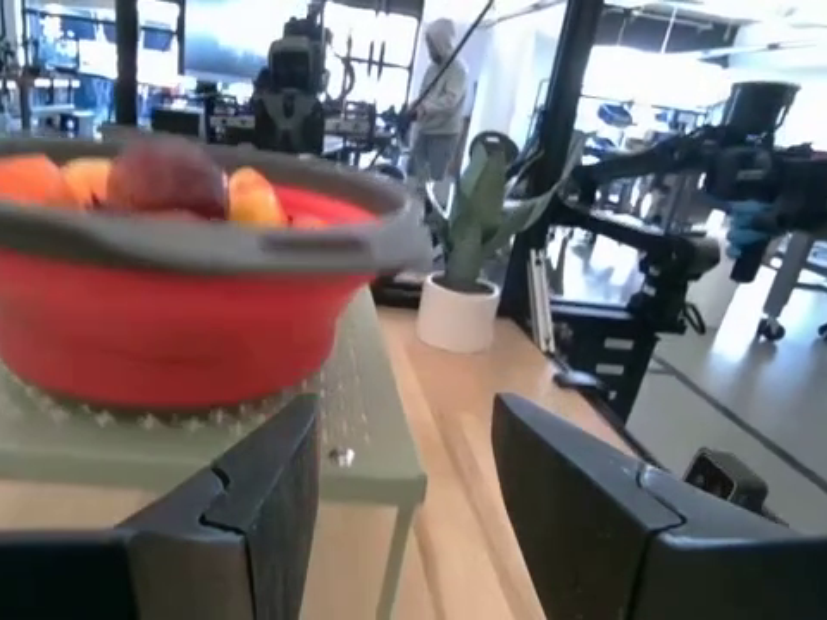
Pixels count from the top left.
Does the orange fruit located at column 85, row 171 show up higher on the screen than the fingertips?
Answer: Yes.
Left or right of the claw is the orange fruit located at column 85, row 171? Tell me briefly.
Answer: Left, I think.
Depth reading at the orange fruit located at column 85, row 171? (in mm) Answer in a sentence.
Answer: It's about 243 millimeters away.
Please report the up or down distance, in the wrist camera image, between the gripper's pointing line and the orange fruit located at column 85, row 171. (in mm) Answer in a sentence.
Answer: Go 32 millimeters up.
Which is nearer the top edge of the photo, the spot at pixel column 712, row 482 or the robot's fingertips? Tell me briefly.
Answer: The robot's fingertips are closer to the top edge than the spot at pixel column 712, row 482.
